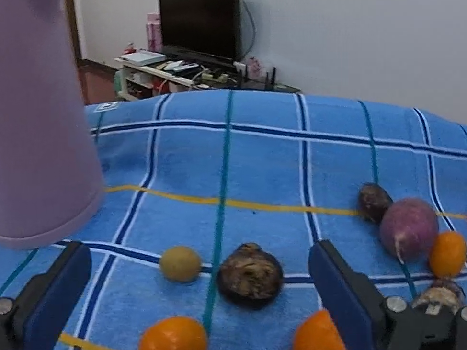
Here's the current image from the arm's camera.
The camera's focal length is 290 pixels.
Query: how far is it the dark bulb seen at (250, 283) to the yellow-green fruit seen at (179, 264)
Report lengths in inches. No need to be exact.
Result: 2 inches.
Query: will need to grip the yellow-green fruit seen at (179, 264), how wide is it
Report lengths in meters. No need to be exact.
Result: 0.03 meters.
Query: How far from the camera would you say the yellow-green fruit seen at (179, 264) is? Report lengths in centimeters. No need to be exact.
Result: 18 centimeters.
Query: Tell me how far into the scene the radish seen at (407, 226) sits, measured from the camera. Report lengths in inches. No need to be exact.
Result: 7 inches.
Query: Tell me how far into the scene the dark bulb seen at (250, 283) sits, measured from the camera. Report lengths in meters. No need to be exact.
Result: 0.17 meters.
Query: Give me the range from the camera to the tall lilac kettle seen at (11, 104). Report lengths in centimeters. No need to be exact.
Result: 17 centimeters.
